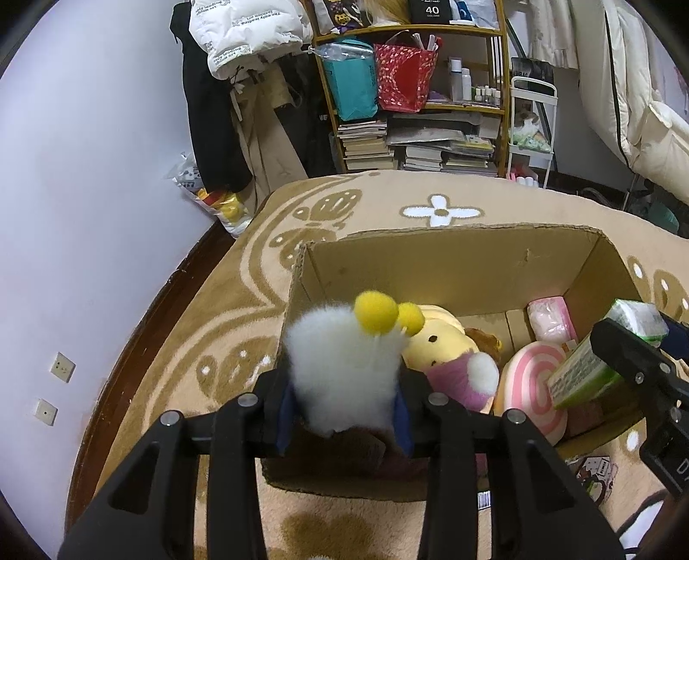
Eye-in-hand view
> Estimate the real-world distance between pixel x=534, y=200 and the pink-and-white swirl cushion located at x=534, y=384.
0.348 m.
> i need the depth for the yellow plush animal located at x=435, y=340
0.182 m.
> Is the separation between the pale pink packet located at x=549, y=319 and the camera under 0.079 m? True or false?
False.
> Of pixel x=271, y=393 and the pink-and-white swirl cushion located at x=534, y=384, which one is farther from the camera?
The pink-and-white swirl cushion located at x=534, y=384.
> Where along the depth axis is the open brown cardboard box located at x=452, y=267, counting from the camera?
0.183 m.
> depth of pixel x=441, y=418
0.068 m.
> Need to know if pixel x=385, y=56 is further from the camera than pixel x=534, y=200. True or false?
True.
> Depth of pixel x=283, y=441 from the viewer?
0.069 m.
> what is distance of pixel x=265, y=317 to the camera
0.303 m.
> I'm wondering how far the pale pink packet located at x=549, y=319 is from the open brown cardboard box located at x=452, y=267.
0.117 m.
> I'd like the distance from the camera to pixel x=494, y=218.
0.322 m.
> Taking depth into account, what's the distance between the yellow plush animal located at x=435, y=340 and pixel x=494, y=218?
0.241 m.
